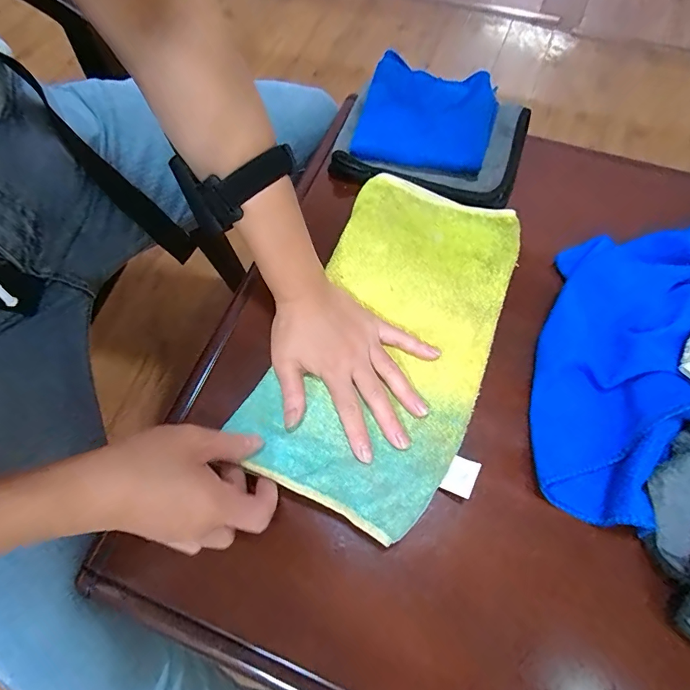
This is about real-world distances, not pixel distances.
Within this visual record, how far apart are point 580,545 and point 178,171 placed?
43.3cm

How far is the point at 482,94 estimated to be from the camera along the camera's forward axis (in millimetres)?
468

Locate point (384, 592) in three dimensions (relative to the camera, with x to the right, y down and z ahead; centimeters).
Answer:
(2.9, 18.2, 30.5)

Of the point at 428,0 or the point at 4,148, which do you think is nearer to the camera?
the point at 4,148

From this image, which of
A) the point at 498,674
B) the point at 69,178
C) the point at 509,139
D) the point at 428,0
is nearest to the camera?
the point at 498,674

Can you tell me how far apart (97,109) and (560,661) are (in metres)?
0.608

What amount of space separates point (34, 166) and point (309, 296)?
0.238 meters

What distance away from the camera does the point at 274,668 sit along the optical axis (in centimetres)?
28.6

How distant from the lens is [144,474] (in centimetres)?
23.5

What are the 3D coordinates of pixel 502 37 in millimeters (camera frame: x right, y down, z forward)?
(532, -1042, 1407)

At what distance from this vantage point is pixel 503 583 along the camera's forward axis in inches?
11.92

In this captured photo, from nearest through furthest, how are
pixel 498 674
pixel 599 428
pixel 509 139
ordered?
pixel 498 674 < pixel 599 428 < pixel 509 139

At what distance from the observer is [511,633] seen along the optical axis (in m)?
0.290

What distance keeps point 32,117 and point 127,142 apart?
96 mm

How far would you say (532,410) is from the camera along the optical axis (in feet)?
1.143

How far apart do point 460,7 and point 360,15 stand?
38.4 centimetres

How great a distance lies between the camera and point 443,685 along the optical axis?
0.911 feet

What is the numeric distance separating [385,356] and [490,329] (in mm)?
97

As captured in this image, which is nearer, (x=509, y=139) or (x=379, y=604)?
(x=379, y=604)

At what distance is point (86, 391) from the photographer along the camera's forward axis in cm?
40.1

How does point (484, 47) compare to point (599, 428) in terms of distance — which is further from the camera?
point (484, 47)

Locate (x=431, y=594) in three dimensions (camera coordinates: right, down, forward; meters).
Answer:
(0.063, 0.183, 0.304)

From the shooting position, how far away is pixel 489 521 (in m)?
0.322
